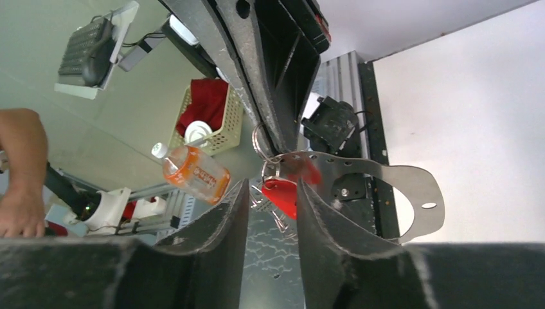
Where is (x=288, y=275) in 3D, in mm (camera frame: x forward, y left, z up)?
(498, -25, -217)

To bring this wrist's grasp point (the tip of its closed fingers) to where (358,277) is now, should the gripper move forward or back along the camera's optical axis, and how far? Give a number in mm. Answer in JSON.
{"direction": "back", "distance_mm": 102}

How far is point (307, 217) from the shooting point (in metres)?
0.098

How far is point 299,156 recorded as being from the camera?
0.149 metres

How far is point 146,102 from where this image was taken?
1299 mm

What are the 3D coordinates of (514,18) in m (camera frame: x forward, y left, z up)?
(0.525, -0.458, 0.259)

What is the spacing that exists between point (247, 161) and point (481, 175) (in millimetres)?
487

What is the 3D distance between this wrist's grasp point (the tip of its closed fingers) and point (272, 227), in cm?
44.0

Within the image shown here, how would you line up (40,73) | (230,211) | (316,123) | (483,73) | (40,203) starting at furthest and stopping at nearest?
1. (40,73)
2. (40,203)
3. (483,73)
4. (316,123)
5. (230,211)

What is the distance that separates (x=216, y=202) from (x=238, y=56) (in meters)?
0.567

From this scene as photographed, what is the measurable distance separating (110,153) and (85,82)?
4.238 ft

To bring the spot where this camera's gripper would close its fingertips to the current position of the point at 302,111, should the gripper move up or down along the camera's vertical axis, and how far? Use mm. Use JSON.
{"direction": "up", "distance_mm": 43}

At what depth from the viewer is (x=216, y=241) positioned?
0.072 meters

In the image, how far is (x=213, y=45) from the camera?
0.153 m

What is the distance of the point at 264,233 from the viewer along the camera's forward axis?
1.877 ft

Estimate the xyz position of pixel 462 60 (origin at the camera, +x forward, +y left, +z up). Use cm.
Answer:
(53.9, -36.9, 18.5)

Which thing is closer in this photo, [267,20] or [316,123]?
[267,20]

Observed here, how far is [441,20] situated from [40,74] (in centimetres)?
148.5

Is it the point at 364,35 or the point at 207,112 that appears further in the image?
the point at 207,112

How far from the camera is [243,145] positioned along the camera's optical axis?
0.755 metres

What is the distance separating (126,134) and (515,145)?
1.591 metres

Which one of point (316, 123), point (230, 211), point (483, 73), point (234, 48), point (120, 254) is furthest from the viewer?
point (483, 73)

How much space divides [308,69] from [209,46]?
0.064m

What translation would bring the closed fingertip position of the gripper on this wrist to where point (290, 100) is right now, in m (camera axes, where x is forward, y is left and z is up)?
(0.016, -0.011, 0.049)

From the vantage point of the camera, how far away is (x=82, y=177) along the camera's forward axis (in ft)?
6.130

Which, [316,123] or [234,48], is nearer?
[234,48]

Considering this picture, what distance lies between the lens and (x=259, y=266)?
0.540 meters
